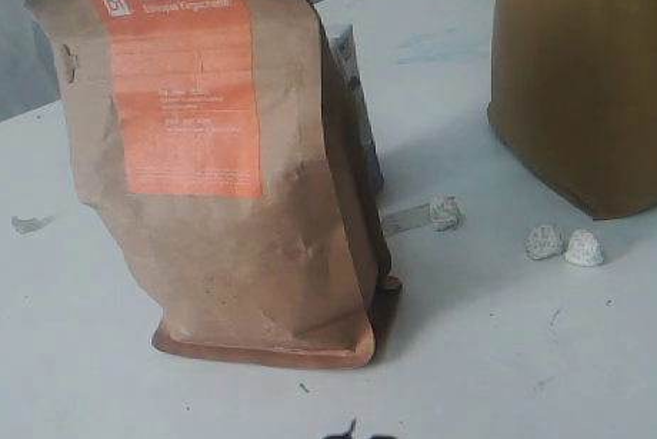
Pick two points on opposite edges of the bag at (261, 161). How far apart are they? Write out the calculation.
Actual span ≈ 10.5 cm
Opposite edges: (95, 207), (357, 135)
Apparent span = √((357 - 95)² + (207 - 135)²) = 272 px
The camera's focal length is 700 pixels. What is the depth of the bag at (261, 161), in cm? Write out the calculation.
Distance from the camera = focal length · actual span / apparent span = 700 · 10.5 / 272 = 27.0 cm
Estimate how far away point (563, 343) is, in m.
0.31
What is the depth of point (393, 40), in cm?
65.4
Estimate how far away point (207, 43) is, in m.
0.23
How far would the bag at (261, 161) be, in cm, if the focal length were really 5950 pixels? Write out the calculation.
Distance from the camera = focal length · actual span / apparent span = 5950 · 10.5 / 272 = 229.7 cm
